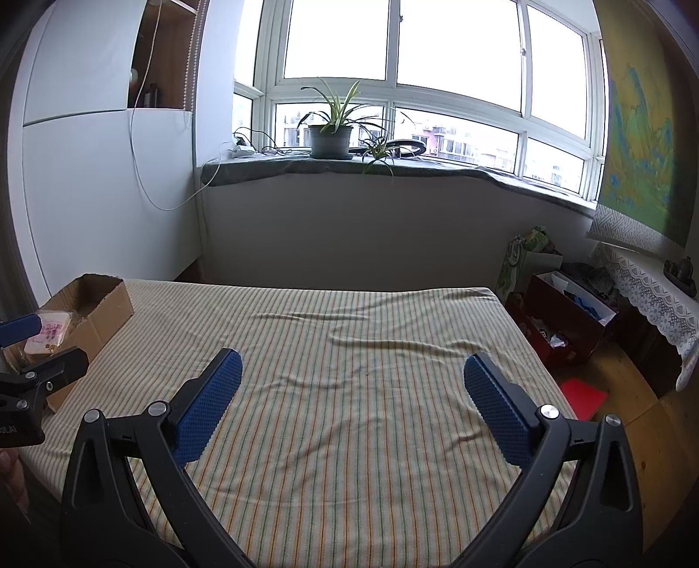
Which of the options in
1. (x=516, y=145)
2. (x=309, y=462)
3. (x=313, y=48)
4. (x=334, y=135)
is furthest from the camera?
(x=516, y=145)

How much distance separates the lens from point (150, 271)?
59.5 cm

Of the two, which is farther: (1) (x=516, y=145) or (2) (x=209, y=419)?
(1) (x=516, y=145)

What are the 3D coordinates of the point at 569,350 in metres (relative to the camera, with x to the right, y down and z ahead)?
(0.630, 0.214, 0.560)

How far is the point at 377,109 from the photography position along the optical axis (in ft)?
4.318

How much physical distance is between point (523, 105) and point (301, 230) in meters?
1.620

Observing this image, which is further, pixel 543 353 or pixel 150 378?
pixel 543 353

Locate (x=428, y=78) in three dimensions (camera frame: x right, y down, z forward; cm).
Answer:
(45.6, -115.1, 121.0)

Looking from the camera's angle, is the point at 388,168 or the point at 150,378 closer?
the point at 150,378

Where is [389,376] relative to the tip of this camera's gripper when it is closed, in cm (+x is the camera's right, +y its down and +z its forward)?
(4.5, 8.3, 17.2)

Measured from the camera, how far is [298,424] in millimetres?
235

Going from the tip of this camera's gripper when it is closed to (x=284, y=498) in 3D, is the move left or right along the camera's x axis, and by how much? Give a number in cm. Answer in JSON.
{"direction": "left", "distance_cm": 5.6}

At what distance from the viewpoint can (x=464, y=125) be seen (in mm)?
1330

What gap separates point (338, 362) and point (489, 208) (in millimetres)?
741

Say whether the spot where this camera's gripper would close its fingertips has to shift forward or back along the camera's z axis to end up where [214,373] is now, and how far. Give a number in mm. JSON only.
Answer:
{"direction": "back", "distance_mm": 46}

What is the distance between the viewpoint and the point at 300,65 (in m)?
1.177

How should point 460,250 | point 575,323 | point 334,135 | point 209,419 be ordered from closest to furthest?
1. point 209,419
2. point 575,323
3. point 334,135
4. point 460,250

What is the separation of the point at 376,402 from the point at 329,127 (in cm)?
78.0

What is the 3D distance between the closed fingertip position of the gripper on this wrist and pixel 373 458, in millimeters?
152

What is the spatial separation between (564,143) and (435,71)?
1030 millimetres

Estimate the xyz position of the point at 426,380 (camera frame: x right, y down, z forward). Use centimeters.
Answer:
(9.1, 12.4, 29.6)

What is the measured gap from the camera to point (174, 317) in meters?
0.360

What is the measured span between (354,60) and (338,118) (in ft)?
2.708

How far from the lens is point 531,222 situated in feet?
2.606

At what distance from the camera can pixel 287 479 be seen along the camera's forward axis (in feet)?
0.589

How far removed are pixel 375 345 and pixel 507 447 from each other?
288mm

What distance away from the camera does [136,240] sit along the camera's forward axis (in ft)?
1.720
